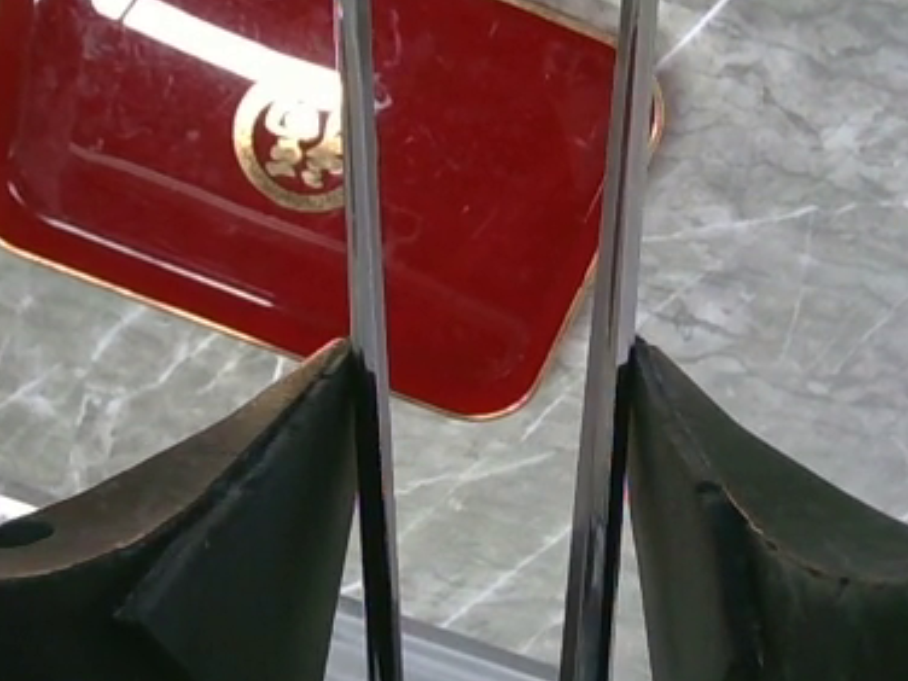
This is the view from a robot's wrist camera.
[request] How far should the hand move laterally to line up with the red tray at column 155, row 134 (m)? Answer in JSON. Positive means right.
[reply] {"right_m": -0.140}
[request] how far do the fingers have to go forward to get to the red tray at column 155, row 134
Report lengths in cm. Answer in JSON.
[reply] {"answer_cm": 18.6}
